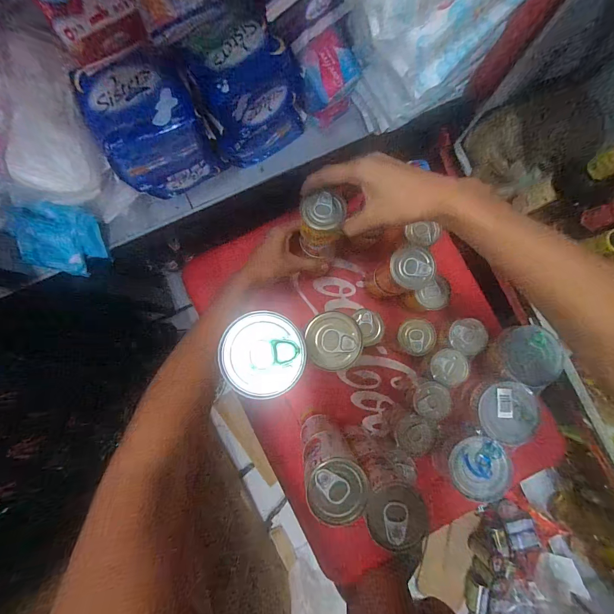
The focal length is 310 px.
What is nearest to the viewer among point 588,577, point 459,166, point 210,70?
point 210,70

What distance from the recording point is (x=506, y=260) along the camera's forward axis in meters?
0.241

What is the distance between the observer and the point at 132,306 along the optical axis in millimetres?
789

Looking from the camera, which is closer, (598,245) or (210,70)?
(210,70)

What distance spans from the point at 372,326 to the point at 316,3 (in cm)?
37.9

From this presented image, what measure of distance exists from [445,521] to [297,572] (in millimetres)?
675

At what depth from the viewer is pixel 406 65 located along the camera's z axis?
31.2 cm

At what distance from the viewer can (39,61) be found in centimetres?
29.9

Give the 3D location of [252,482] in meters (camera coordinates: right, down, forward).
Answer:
(-0.164, 0.529, 0.927)

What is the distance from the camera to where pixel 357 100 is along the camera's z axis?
1.502ft

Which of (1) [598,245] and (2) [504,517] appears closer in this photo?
(1) [598,245]

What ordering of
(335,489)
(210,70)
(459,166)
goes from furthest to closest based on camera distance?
(459,166), (210,70), (335,489)

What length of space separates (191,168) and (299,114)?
0.172m

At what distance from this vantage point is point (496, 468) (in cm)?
41.3

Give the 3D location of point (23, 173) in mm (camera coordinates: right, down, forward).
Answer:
(-271, -128, 295)

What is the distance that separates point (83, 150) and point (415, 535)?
47.3 cm

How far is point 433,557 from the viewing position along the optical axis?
3.054 ft

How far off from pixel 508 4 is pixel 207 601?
905 mm

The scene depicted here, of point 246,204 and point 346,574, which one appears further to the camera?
point 246,204

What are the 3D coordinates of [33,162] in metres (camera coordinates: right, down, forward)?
(-0.259, -0.137, 0.292)

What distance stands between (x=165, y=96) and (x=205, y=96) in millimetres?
40

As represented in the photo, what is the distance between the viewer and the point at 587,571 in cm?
81.2

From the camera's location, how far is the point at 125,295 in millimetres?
770
